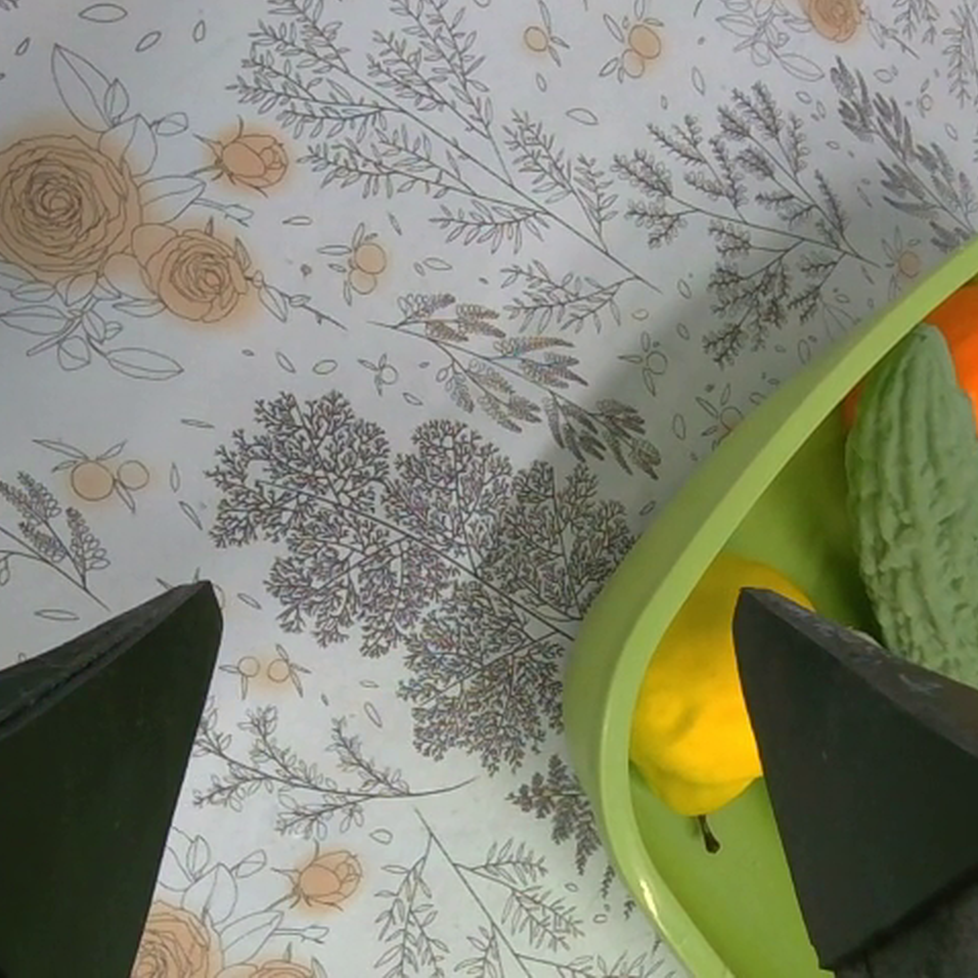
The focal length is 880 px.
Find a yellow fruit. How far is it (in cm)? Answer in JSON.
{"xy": [694, 747], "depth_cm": 24.5}
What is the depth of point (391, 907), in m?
0.278
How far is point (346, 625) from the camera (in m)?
0.273
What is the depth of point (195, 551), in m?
0.257
